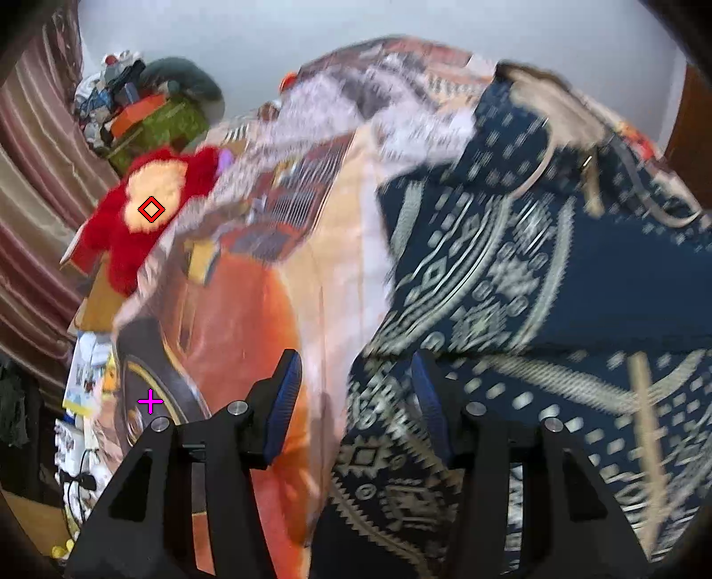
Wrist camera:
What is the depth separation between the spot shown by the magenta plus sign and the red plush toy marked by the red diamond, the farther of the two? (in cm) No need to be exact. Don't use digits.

sixteen centimetres

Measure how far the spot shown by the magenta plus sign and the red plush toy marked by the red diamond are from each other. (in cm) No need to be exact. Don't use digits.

twenty-nine centimetres

